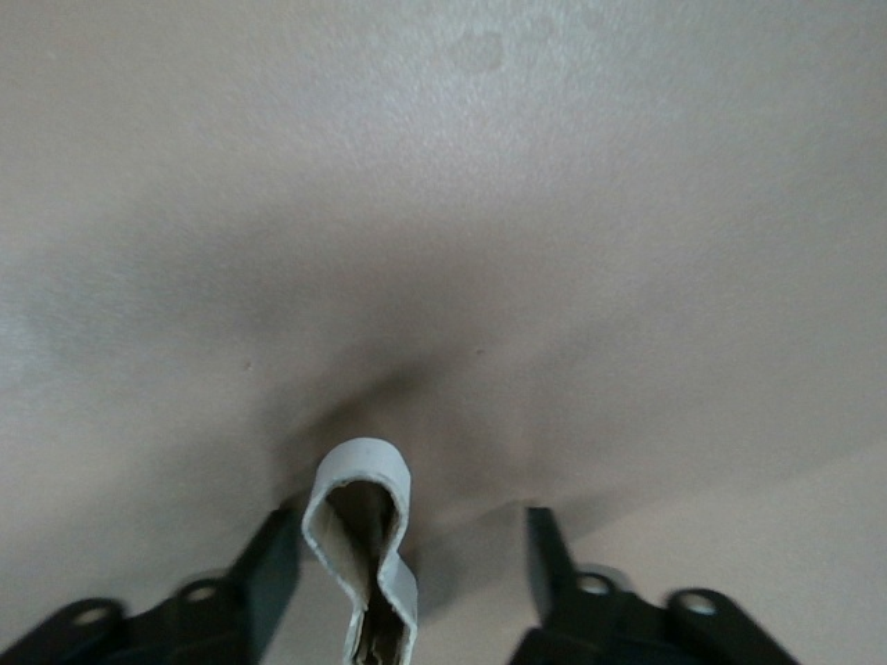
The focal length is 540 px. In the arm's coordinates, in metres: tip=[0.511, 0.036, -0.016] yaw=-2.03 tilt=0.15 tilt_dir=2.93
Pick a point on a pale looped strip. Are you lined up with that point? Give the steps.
Pale looped strip: pixel (365, 541)
Going straight down, the gripper lands at: (411, 529)
Offset right in the image ≈ -0.012 m
Offset up in the image ≈ 0.005 m, ignoring height (the point only appears below the landing spot because of the viewpoint)
Image right, in the arm's axes = (cos(yaw), sin(yaw)) = (cos(-2.03), sin(-2.03)) = (-0.443, -0.896)
Image up, in the arm's axes = (-sin(yaw), cos(yaw)) = (0.896, -0.443)
Move = offset right × image right + offset up × image up = -0.012 × (-0.443, -0.896) + 0.005 × (0.896, -0.443) = (0.010, 0.009) m
Goal = tip + move = (0.511, 0.036) + (0.010, 0.009) = (0.521, 0.045) m
Distance to move = √(0.010² + 0.009²) = 0.013 m
Lined up (within 0.02 m)? 0.013 < 0.02, so yes
